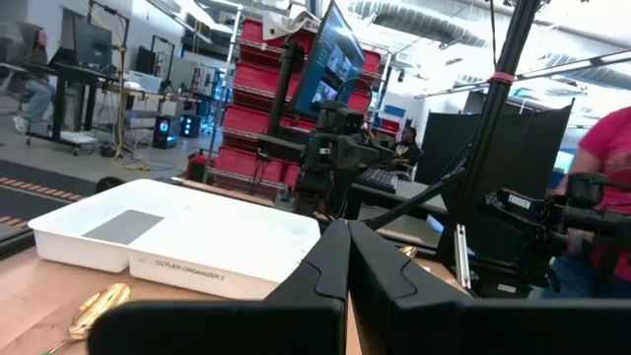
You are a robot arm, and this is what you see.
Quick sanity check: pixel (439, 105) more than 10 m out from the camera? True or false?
false

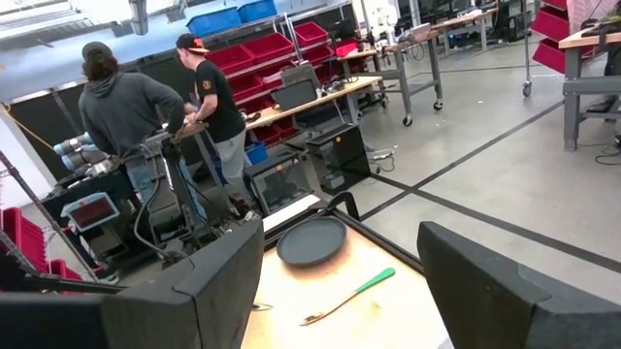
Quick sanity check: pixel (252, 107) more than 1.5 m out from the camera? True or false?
true

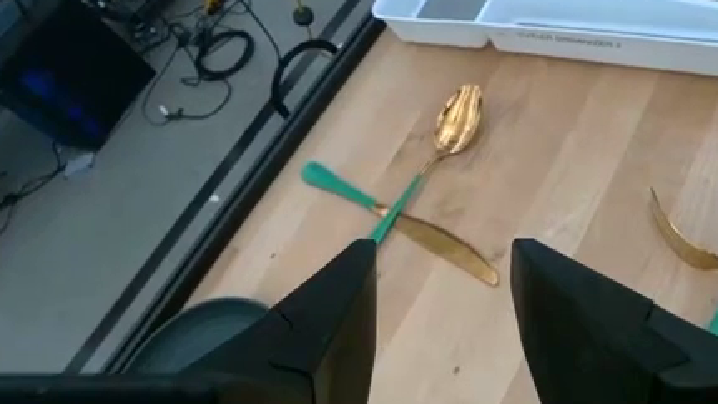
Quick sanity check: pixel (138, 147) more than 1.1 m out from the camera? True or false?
true

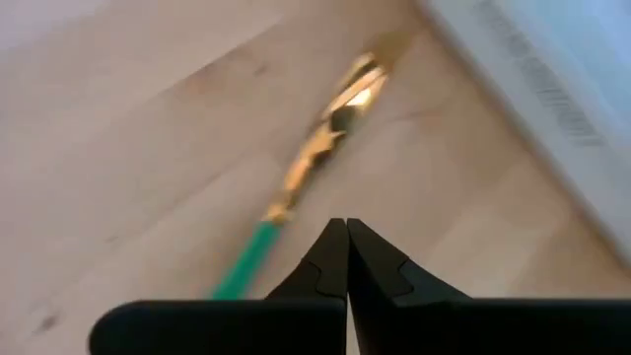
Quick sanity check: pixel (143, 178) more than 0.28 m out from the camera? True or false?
false

